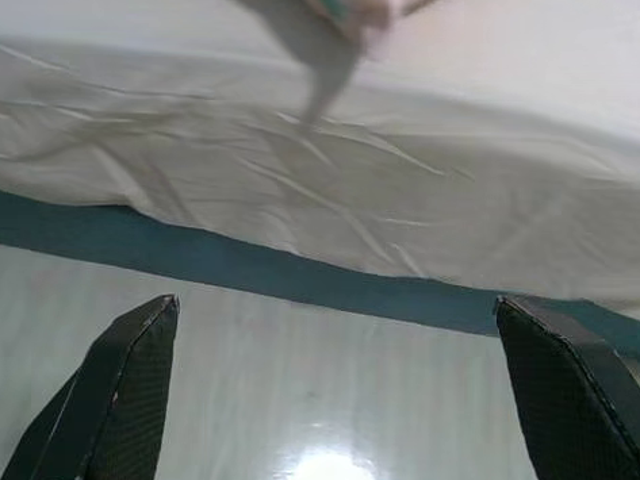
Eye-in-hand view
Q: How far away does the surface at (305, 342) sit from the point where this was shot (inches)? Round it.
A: 33 inches
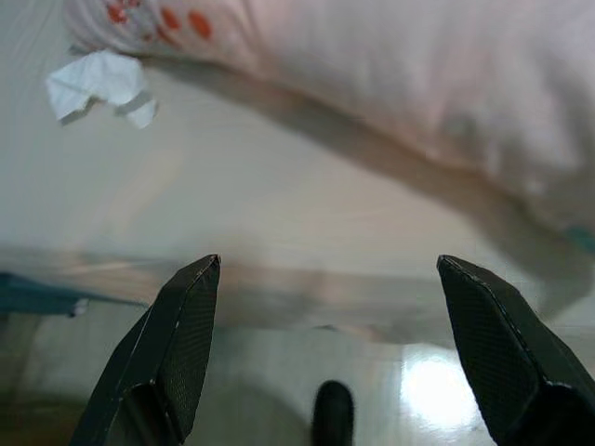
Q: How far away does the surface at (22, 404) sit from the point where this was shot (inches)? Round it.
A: 32 inches
